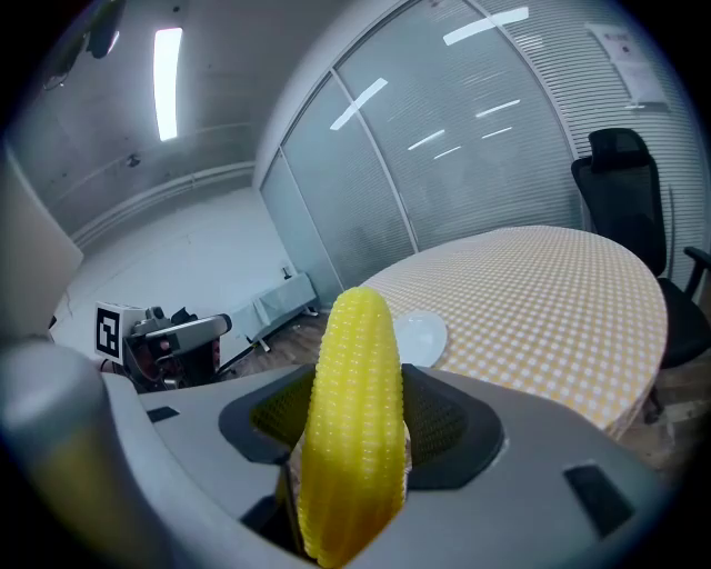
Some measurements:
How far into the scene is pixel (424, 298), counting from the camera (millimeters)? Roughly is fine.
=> 436 mm
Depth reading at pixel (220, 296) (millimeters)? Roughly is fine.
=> 2146 mm
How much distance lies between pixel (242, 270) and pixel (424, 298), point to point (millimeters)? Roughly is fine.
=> 2776 mm
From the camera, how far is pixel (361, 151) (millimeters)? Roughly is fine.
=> 1048 mm
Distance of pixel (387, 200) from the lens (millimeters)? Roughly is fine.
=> 1136 mm
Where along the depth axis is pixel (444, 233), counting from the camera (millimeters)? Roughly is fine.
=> 993 mm
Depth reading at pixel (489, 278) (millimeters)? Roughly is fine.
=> 377 mm
